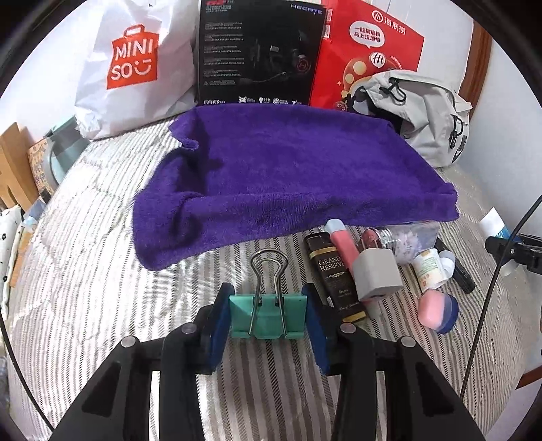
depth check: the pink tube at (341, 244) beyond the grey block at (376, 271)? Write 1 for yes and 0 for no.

1

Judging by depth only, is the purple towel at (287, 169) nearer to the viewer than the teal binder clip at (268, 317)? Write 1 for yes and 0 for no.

0

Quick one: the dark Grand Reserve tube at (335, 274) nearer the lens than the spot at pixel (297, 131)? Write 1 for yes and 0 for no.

1

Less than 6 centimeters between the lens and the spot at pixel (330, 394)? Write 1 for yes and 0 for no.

0

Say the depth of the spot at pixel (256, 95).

322 millimeters.

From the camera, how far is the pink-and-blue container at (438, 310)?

Close to 117 millimeters.

